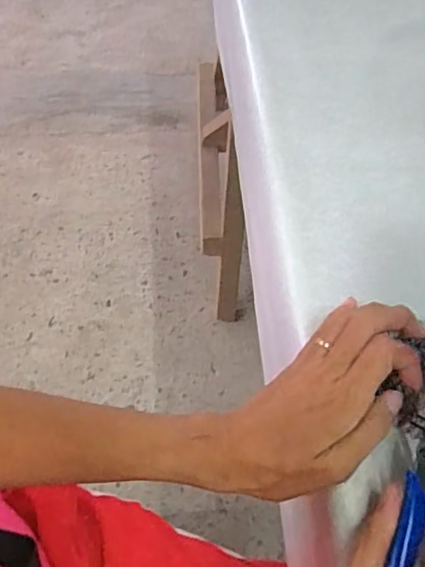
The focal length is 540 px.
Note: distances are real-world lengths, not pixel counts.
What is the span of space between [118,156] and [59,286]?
42.8cm

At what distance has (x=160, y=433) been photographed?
35.3 centimetres

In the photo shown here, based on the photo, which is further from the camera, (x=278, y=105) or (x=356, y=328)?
(x=278, y=105)

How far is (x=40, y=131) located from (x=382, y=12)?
117.9 cm

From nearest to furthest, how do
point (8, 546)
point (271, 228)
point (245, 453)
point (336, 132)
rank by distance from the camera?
1. point (245, 453)
2. point (8, 546)
3. point (271, 228)
4. point (336, 132)

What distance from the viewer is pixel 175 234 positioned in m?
1.39

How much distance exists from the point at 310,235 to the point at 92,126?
1269mm

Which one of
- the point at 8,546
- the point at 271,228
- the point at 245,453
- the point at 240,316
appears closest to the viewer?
the point at 245,453

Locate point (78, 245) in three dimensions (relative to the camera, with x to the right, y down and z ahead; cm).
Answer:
(-34.0, -9.8, 136.3)

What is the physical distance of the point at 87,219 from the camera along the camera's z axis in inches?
55.32

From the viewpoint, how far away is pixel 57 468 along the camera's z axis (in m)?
0.34

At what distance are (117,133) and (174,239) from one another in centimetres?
40.4

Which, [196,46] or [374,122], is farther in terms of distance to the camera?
[196,46]

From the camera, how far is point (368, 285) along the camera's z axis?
418mm

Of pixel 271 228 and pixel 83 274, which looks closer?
pixel 271 228

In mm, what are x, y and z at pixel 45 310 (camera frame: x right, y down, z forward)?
(-392, 61, 1267)

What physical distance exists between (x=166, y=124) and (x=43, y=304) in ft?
2.07

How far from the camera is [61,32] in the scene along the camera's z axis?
1765 mm

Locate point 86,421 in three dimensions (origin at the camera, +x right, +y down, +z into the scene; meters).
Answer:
(-0.081, 0.087, 0.351)

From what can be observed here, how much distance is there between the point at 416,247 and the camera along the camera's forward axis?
44.1 cm

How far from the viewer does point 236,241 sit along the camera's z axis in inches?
45.32

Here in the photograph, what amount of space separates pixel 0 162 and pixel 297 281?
125.7 cm

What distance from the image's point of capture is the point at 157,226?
1404 mm
